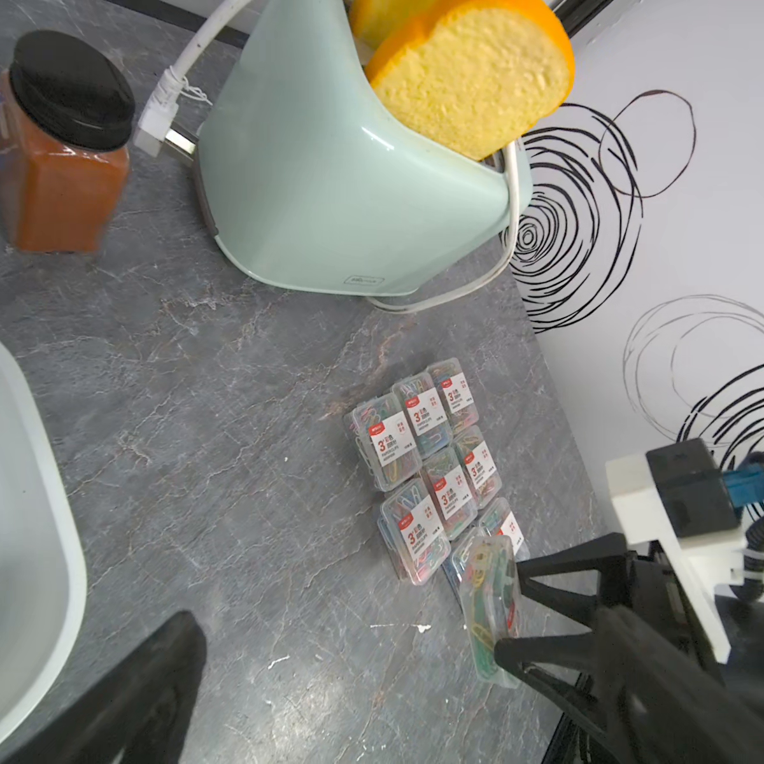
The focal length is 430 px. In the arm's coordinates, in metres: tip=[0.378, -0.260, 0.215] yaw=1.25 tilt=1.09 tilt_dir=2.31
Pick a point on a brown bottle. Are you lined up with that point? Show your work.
Brown bottle: pixel (65, 123)
Going straight down, the gripper lands at: (138, 606)
Offset right in the image ≈ -0.091 m
Offset up in the image ≈ 0.173 m
Image right, in the arm's axes = (cos(yaw), sin(yaw)) = (cos(1.25), sin(1.25)) = (0.315, 0.949)
Image up, in the arm's axes = (-sin(yaw), cos(yaw)) = (-0.949, 0.315)
Move = offset right × image right + offset up × image up = -0.091 × (0.315, 0.949) + 0.173 × (-0.949, 0.315) = (-0.193, -0.032) m
Target = tip + move = (0.378, -0.260) + (-0.193, -0.032) = (0.185, -0.292) m
Length of the move = √((-0.193)² + (-0.032)²) = 0.196 m
Lined up (within 0.02 m)? 0.196 ≥ 0.02, so no
